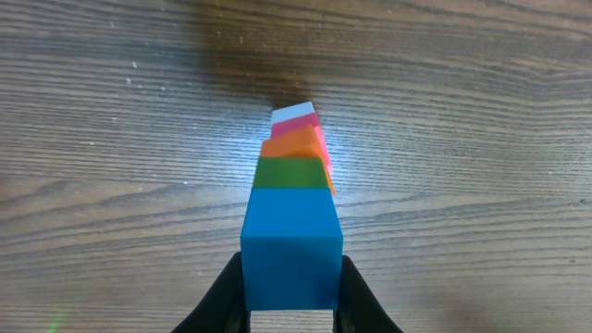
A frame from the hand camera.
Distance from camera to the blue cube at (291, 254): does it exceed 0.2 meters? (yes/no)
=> No.
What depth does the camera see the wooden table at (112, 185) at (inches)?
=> About 8.2 inches from the camera.
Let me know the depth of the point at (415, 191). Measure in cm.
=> I'd say 21.9 centimeters.
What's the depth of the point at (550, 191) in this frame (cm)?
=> It's about 22.4 centimeters away.
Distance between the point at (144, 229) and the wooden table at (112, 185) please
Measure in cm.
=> roughly 4.0 centimeters
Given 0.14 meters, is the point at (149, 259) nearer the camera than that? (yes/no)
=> No.
